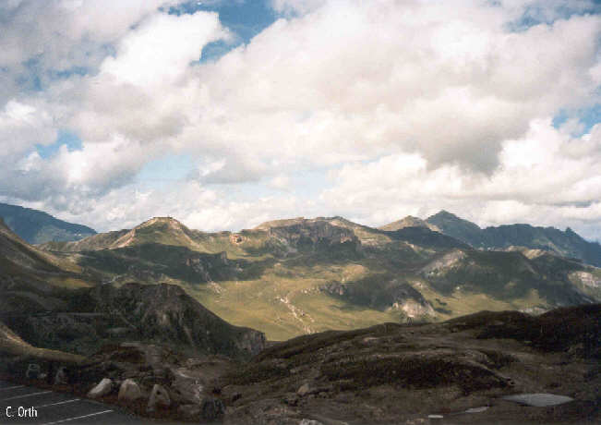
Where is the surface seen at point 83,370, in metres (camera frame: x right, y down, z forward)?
(-33.17, 24.20, 62.12)

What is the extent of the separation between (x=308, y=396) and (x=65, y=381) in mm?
35175

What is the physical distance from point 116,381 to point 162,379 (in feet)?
29.0

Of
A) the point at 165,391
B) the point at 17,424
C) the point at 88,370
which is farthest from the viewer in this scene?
the point at 88,370

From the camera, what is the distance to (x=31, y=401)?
48750 mm

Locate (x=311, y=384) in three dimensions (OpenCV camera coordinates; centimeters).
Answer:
(165, 2557, 6034)

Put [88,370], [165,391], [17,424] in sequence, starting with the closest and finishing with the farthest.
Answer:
[17,424], [165,391], [88,370]

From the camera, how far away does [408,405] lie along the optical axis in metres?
47.6

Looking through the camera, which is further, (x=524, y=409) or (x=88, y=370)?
(x=88, y=370)

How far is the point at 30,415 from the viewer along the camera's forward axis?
43.4m

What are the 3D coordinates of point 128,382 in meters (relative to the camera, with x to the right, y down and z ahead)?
(-22.38, 22.20, 52.97)

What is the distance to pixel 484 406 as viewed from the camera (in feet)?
146

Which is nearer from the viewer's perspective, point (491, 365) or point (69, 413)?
point (69, 413)

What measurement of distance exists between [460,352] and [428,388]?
600 inches

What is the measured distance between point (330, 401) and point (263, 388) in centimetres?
1924

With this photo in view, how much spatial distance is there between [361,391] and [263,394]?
1700 cm

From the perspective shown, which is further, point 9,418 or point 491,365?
point 491,365

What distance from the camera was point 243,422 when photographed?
44469 millimetres

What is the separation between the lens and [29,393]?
52188mm

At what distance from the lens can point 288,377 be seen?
7056 centimetres

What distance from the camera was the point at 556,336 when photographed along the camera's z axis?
7169cm

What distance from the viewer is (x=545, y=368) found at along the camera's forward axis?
186 feet

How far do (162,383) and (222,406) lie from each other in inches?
646
